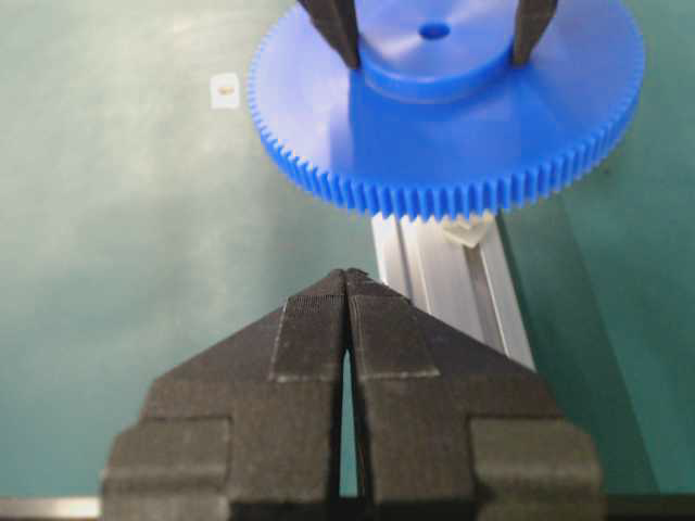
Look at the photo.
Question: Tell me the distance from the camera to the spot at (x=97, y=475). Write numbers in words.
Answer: thirty-one centimetres

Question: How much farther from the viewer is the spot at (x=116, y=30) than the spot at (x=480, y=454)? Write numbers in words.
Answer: forty centimetres

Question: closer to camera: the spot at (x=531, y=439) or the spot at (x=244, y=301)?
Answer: the spot at (x=531, y=439)

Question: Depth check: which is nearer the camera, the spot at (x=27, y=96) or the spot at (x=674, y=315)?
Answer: the spot at (x=674, y=315)

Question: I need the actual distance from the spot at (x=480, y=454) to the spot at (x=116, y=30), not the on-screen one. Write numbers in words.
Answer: forty-seven centimetres

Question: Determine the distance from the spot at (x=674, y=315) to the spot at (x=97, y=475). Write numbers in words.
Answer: twenty-seven centimetres

